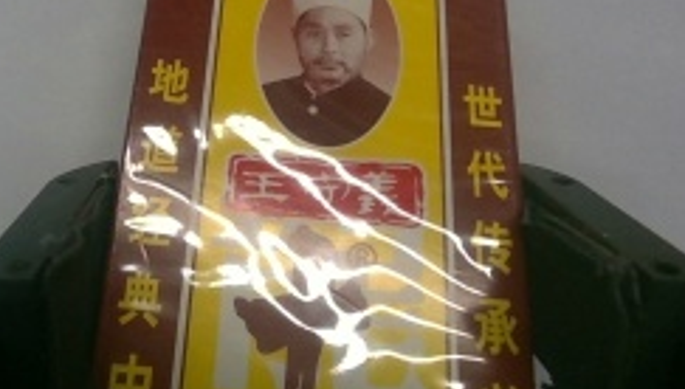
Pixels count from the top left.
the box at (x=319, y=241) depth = 7.6 centimeters
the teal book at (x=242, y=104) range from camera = Not in this picture
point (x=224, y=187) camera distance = 7.6 centimeters
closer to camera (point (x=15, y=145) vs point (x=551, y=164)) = Point (x=15, y=145)
